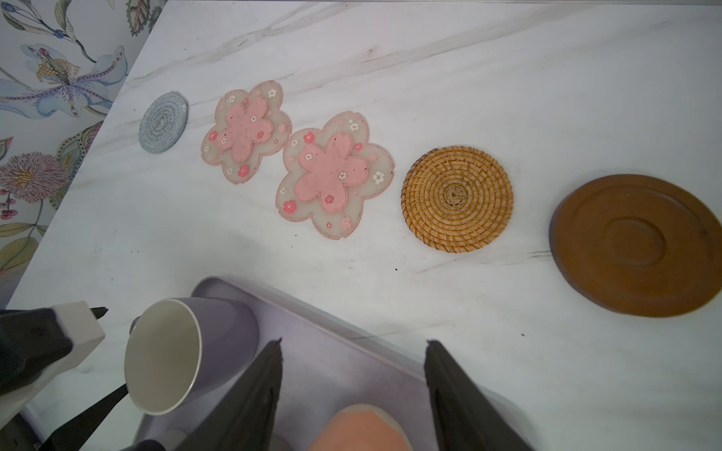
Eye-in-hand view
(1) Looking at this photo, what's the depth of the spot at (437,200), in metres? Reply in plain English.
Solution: The range from the camera to the spot at (437,200) is 0.26m.
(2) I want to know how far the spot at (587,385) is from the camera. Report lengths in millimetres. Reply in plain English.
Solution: From the lens, the spot at (587,385) is about 201mm away.
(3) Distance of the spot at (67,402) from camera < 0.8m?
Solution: Yes.
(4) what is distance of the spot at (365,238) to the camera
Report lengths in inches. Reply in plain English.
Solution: The distance between the lens and the spot at (365,238) is 11in.
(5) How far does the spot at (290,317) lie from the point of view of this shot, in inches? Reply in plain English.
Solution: The spot at (290,317) has a depth from the camera of 11in.
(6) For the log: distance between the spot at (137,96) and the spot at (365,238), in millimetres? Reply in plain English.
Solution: The distance separating the spot at (137,96) and the spot at (365,238) is roughly 524mm.
